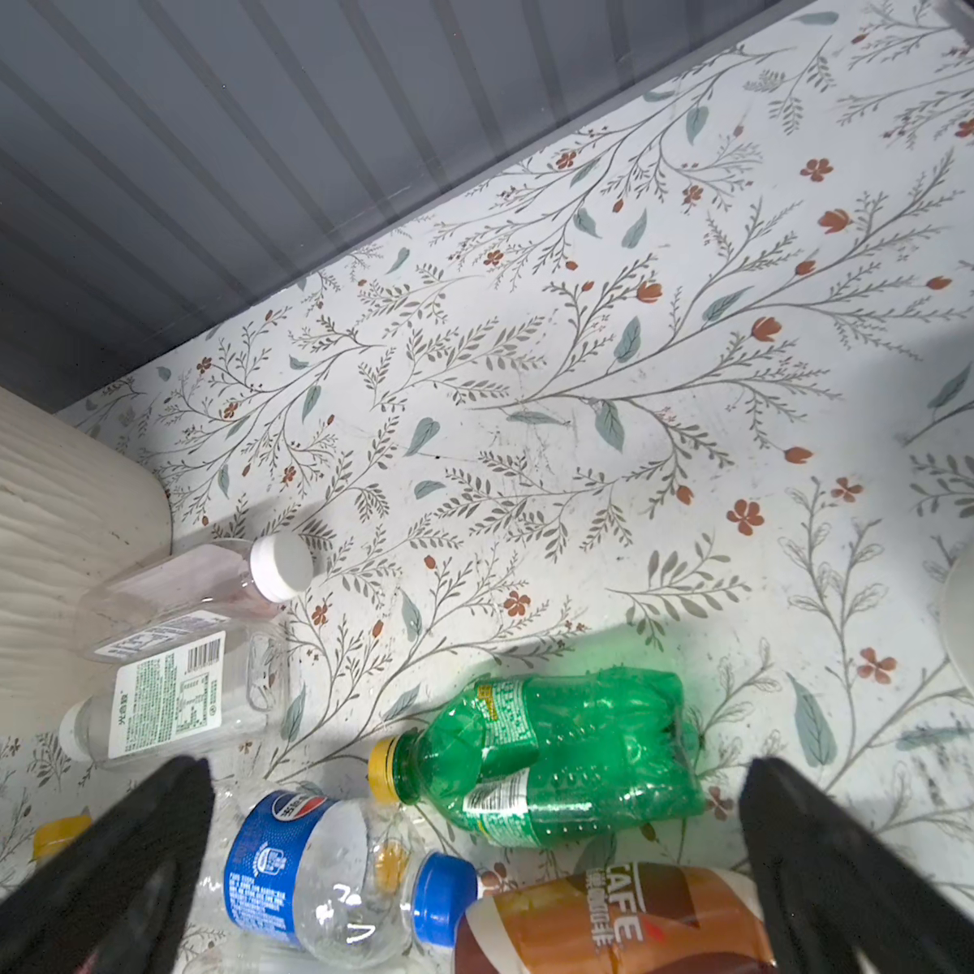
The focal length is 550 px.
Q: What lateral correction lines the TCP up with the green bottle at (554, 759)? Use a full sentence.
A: The lateral move that lines the hand up with the green bottle at (554, 759) is 29 mm to the right.
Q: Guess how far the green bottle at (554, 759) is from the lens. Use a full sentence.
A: The depth at the green bottle at (554, 759) is 232 mm.
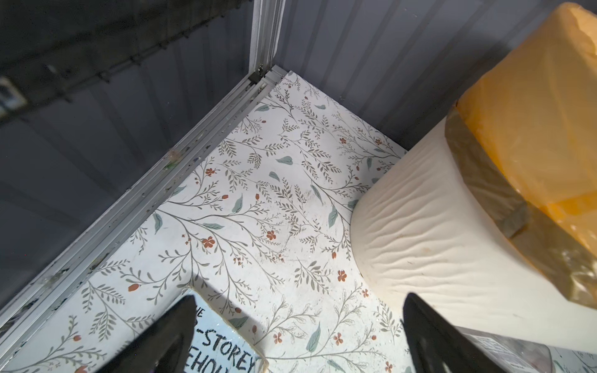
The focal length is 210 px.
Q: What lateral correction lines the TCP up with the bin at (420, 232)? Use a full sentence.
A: The lateral move that lines the hand up with the bin at (420, 232) is 126 mm to the right.
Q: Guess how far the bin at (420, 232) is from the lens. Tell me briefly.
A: The depth at the bin at (420, 232) is 218 mm.
